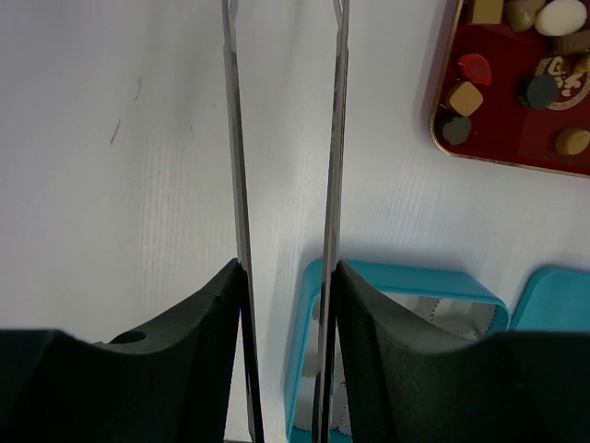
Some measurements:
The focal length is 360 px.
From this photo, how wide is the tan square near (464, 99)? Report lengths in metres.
0.03 m
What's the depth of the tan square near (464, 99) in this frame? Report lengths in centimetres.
31 cm
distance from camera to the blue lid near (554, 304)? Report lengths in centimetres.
38 cm
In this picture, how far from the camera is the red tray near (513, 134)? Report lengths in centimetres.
33 cm
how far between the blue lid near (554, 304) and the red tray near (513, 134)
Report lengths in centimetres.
19 cm
